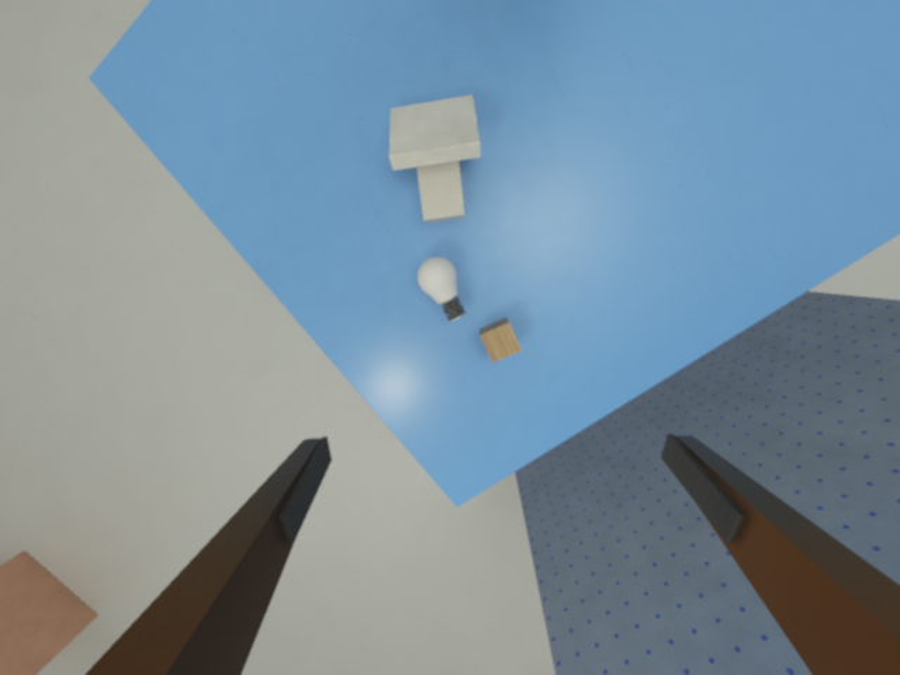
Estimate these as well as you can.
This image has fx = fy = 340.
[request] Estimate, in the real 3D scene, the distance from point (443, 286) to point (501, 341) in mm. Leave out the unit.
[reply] 94
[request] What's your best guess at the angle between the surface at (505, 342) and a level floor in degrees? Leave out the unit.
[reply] 0
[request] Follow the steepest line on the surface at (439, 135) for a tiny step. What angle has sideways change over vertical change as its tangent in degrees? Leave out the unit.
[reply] 51
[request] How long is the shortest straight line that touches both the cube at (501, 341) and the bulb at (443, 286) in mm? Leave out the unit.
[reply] 29
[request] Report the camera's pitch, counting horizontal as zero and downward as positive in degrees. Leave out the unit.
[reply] 76
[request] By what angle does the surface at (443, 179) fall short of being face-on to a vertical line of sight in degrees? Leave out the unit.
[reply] 0
